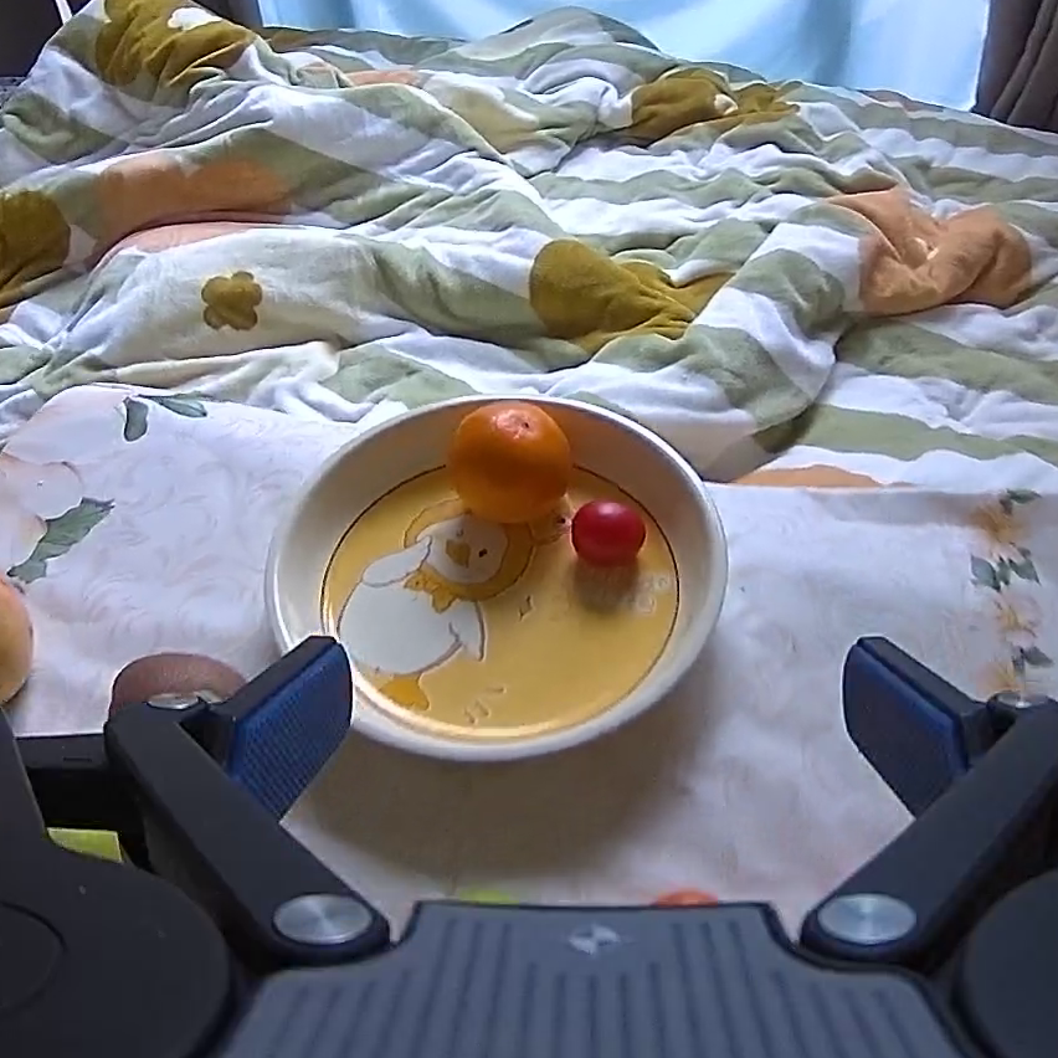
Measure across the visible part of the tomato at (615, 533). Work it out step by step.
Real span ≈ 3.4 cm
Opposite edges: (570, 533), (646, 533)
Span in pixels = 646 - 570 = 76 px
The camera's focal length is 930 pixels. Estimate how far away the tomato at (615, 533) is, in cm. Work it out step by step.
Distance from the camera = focal length × real span / span in pixels = 930 × 3.4 / 76 = 41.6 cm
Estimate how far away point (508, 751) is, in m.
0.320
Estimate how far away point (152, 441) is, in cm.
49.2
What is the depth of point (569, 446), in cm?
42.8
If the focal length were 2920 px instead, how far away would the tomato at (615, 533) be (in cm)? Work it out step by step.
Distance from the camera = focal length × real span / span in pixels = 2920 × 3.4 / 76 = 130.6 cm
